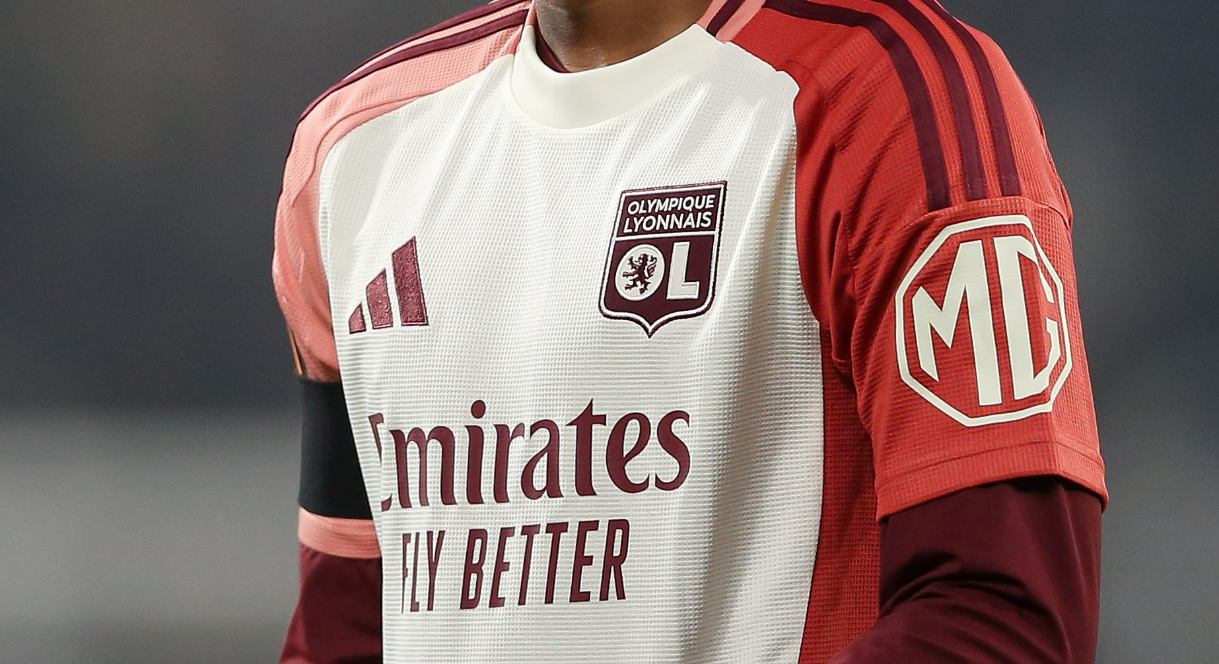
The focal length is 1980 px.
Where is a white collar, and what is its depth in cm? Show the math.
Position in the image: (602, 80)
Edges: (514, 98), (722, 44)
Span in pixels = √((722 − 514)² + (98 − 44)²) = 215 px
Actual span ≈ 12.6 cm
Depth = focal length × actual span ÷ span in pixels = 1980 × 12.6 ÷ 215 = 116.0 cm
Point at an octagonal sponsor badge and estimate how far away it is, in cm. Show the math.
Position in the image: (984, 322)
Edges: (979, 220), (989, 422)
Span in pixels = √((989 − 979)² + (422 − 220)²) = 202 px
Actual span ≈ 10.0 cm
Depth = focal length × actual span ÷ span in pixels = 1980 × 10.0 ÷ 202 = 98.0 cm
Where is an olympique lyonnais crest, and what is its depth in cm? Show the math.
Position in the image: (663, 255)
Edges: (634, 321), (695, 184)
Span in pixels = √((695 − 634)² + (321 − 184)²) = 150 px
Actual span ≈ 8.3 cm
Depth = focal length × actual span ÷ span in pixels = 1980 × 8.3 ÷ 150 = 109.6 cm
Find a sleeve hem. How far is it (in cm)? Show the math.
Position in the image: (989, 473)
Edges: (877, 490), (1099, 461)
Span in pixels = √((1099 − 877)² + (490 − 461)²) = 224 px
Actual span ≈ 10.9 cm
Depth = focal length × actual span ÷ span in pixels = 1980 × 10.9 ÷ 224 = 96.3 cm
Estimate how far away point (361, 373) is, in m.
1.221
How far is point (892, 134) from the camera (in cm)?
102.8
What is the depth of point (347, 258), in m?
1.236
